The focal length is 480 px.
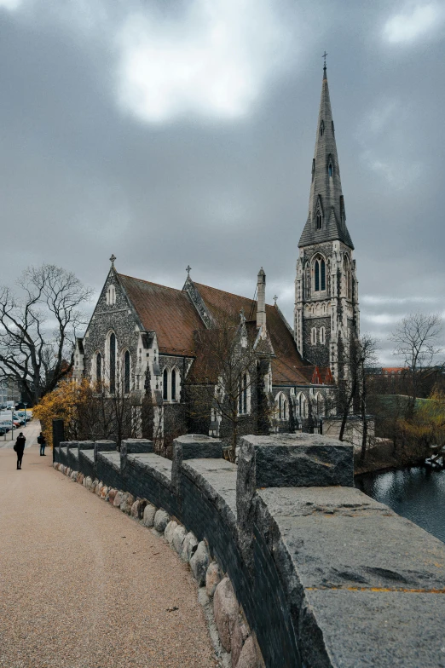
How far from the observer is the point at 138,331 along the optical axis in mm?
27938

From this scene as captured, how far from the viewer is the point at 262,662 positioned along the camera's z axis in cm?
260

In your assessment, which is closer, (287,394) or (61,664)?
(61,664)

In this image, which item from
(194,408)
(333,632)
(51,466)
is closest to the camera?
(333,632)

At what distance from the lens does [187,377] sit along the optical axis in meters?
29.8

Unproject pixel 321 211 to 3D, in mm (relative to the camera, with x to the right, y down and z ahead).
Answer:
(9400, -11579, 45125)

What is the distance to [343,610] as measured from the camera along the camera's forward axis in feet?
5.46

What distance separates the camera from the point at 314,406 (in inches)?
1529

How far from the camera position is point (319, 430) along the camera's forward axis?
121 ft

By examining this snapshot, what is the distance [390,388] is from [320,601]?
165 ft

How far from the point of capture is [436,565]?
199cm

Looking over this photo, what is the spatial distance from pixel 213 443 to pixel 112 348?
24.6 metres

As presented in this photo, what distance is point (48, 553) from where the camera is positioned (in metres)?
5.81

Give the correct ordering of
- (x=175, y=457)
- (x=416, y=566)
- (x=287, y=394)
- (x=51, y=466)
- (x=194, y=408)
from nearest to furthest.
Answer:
1. (x=416, y=566)
2. (x=175, y=457)
3. (x=51, y=466)
4. (x=194, y=408)
5. (x=287, y=394)

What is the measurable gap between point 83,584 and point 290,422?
107 ft

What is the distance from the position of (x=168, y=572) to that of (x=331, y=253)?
4119cm

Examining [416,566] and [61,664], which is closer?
[416,566]

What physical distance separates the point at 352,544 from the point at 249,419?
89.9ft

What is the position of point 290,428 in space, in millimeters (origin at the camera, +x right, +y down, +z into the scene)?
(5131, 7132, 36094)

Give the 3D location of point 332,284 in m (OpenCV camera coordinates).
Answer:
(9.99, -4.51, 43.12)

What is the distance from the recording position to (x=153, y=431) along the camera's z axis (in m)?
25.6

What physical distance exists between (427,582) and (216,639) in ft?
7.73

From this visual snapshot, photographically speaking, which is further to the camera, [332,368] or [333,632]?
[332,368]
